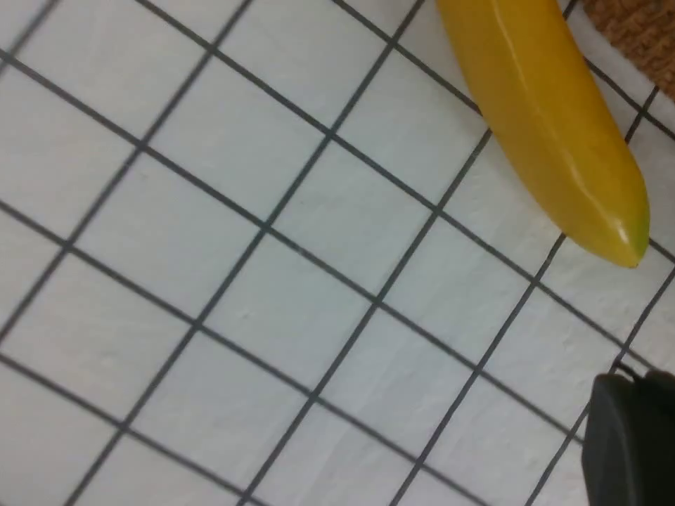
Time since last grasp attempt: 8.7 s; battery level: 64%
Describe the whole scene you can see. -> A yellow banana with a greenish tip lies on a white surface patterned with a grid of dark lines. Part of a brown, woven-looking object shows in the top right corner. A dark object pokes into view at the lower right edge.
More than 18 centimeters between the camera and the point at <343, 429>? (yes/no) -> Yes
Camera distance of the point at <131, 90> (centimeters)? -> Seen from the camera, the point at <131, 90> lies at a depth of 22.1 centimeters.
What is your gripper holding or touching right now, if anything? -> Nothing that can be seen.
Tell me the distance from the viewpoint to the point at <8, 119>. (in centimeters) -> The distance between the lens and the point at <8, 119> is 21.4 centimeters.
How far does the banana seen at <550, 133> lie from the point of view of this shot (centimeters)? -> The camera's distance to the banana seen at <550, 133> comes out to 21.2 centimeters.
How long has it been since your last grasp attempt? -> It has been 8.7 seconds since my last grasp attempt.
